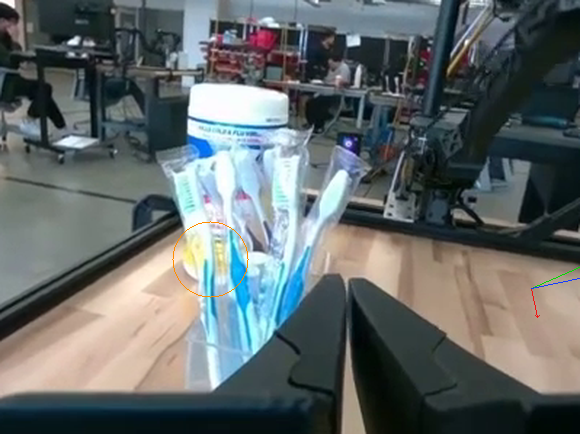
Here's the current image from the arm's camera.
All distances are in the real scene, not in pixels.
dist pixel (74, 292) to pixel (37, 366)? ~11.8 cm
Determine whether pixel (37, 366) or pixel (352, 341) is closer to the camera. Pixel (352, 341)
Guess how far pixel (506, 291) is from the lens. ~59.4 cm
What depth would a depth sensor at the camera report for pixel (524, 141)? ~109.7 cm
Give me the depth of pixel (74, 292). ~47.7 cm
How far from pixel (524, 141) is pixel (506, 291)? ~63.8 cm
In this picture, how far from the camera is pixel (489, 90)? ~60.5 cm
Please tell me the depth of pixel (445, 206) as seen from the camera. ~75.2 cm
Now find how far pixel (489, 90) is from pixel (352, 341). ~59.8 cm
